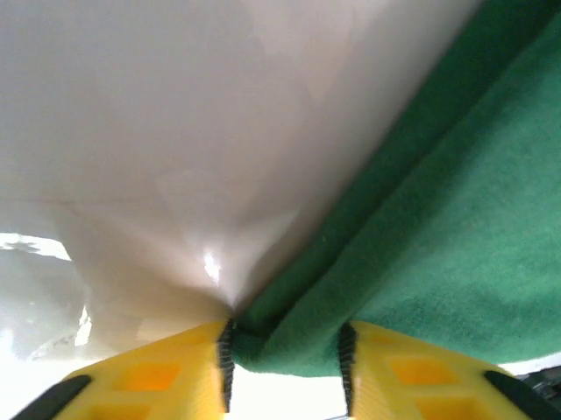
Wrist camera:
What is the distance between the camera and the surface at (204, 399)?
[1] 3 cm [2] 12 cm [3] 2 cm [4] 6 cm
[4] 6 cm
Of the two, the surface at (273, 405) and the surface at (330, 275), which one is farther back?
[1] the surface at (330, 275) [2] the surface at (273, 405)
[2] the surface at (273, 405)
the depth at the surface at (311, 241)?
[1] 25 cm [2] 8 cm [3] 45 cm [4] 14 cm
[2] 8 cm
From the camera's point of view, which is nearer: the surface at (416, 251) or the surface at (536, 404)?
[1] the surface at (536, 404) [2] the surface at (416, 251)
[1] the surface at (536, 404)
Report the point-to-point distance between the surface at (204, 399) and the surface at (536, 404).
[1] 10 cm [2] 6 cm
[2] 6 cm
Depth to the surface at (96, 43), please.
[1] 2 cm [2] 7 cm [3] 4 cm [4] 13 cm
[3] 4 cm
